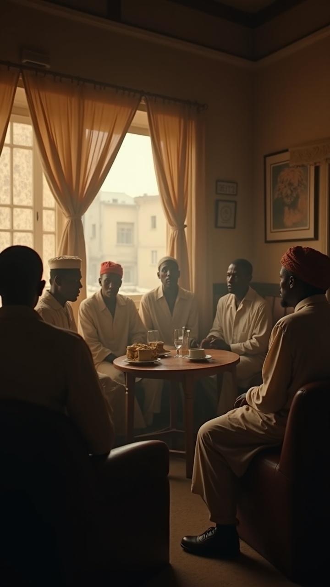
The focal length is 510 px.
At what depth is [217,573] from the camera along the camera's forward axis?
2.31 metres

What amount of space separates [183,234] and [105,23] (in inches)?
79.0

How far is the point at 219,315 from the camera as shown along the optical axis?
15.5ft

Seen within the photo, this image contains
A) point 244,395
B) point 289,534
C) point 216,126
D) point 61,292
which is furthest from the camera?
point 216,126

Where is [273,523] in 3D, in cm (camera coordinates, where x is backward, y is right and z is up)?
(-230, 49, -103)

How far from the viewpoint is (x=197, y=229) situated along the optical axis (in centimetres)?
511

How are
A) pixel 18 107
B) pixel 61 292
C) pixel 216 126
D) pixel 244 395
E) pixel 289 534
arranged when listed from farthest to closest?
pixel 216 126
pixel 18 107
pixel 61 292
pixel 244 395
pixel 289 534

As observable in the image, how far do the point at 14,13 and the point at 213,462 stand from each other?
3.72m

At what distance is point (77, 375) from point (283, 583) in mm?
1349

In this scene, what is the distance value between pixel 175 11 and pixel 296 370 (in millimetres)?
4045

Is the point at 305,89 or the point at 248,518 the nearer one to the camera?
the point at 248,518

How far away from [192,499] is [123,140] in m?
3.10

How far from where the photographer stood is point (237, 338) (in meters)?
4.48

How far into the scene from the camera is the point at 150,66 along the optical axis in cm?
480

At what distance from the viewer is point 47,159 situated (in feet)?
13.9

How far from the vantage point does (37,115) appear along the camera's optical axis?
4172 millimetres

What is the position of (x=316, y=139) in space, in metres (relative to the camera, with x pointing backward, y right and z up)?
(-4.77, 1.41, 1.44)

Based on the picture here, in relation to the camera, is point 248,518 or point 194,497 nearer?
point 248,518

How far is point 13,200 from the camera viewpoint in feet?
14.6

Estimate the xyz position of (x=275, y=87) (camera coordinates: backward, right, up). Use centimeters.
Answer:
(-525, 114, 211)

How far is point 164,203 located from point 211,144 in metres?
0.88

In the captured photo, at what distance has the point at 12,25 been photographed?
4.06 metres

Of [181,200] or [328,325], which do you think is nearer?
[328,325]
